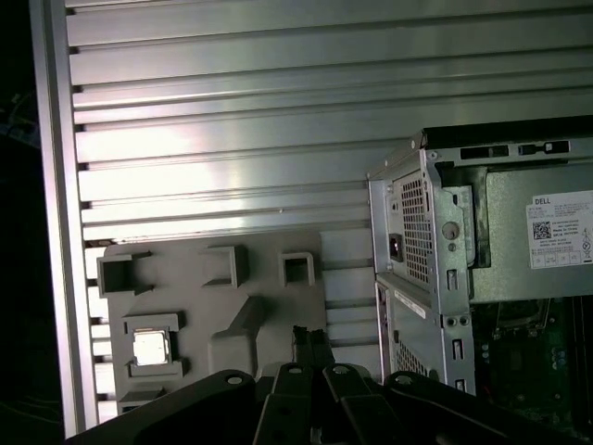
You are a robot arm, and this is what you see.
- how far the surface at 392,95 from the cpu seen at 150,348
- I get 34.6 cm.
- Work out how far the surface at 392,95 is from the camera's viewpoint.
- Somewhere near 36.7 cm.
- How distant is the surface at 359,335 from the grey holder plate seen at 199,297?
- My estimate is 16.5 cm.
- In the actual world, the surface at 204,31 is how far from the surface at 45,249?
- I'd say 115.6 cm.
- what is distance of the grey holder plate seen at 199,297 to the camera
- Looks like 36.8 cm.
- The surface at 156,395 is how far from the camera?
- Roughly 35.4 cm.
